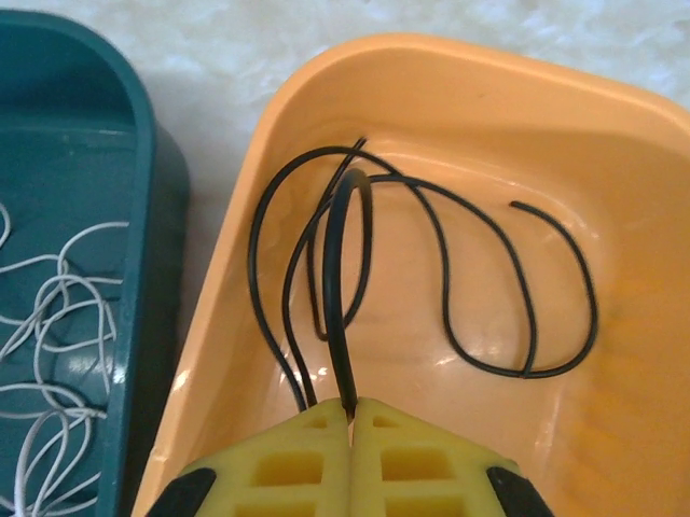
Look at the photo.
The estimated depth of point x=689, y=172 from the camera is 13.4 centimeters.
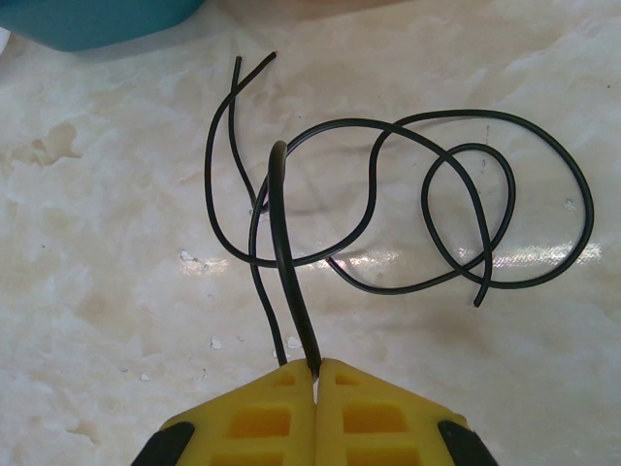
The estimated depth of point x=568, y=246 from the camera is 17.2 centimeters.
